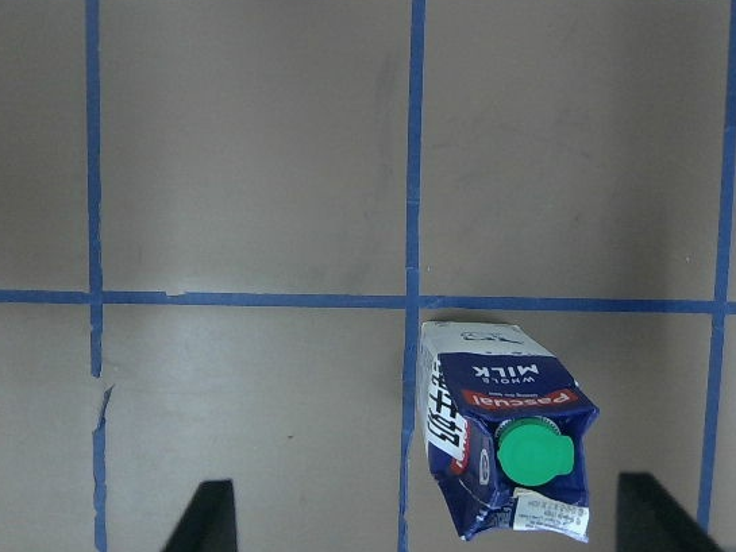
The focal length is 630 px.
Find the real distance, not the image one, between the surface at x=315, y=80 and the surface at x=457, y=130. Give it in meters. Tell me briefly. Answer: ~0.112 m
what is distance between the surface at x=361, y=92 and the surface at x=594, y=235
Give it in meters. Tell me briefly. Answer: Looks like 0.207 m.
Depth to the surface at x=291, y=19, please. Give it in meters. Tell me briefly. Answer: 0.460 m from the camera.
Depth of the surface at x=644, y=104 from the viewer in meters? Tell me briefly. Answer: Estimated at 0.462 m.
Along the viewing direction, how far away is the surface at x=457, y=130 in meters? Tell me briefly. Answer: 0.467 m.
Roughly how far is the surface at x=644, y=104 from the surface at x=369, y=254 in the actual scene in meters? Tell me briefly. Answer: About 0.234 m apart.
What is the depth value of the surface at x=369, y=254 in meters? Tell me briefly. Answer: The camera is 0.479 m from the surface at x=369, y=254.
